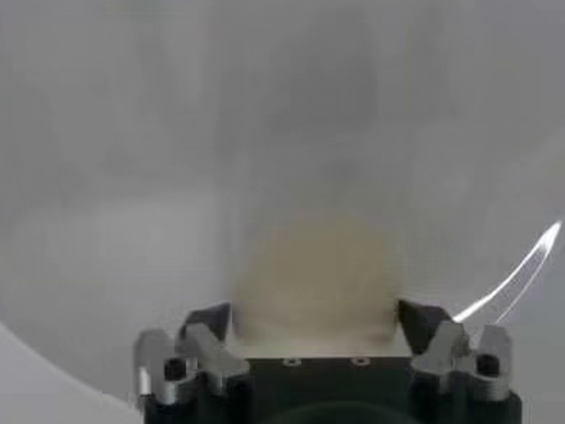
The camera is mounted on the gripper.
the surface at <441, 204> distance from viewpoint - 9.4 inches
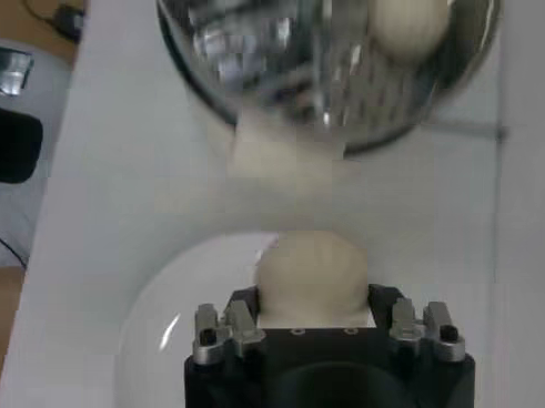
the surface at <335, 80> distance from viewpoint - 13.7 inches
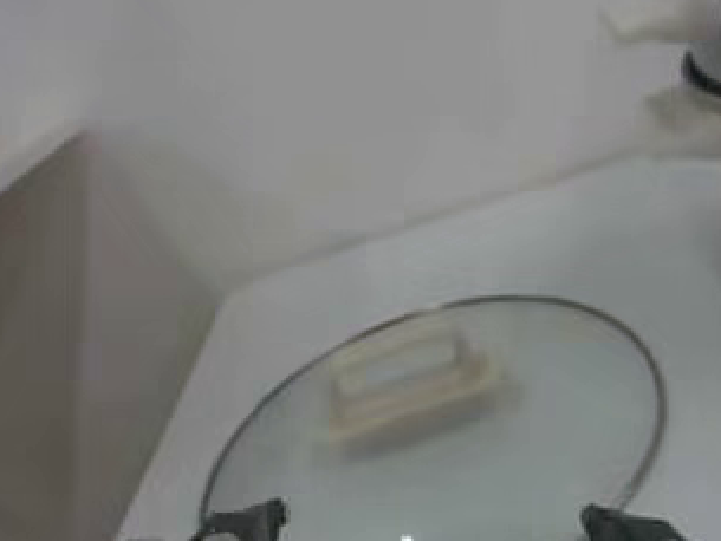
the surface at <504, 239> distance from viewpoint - 25.5 inches
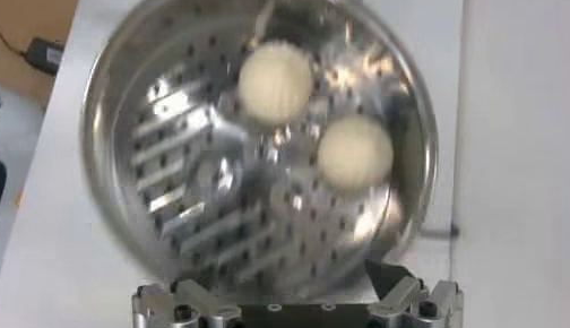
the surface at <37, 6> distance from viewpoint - 48.5 inches
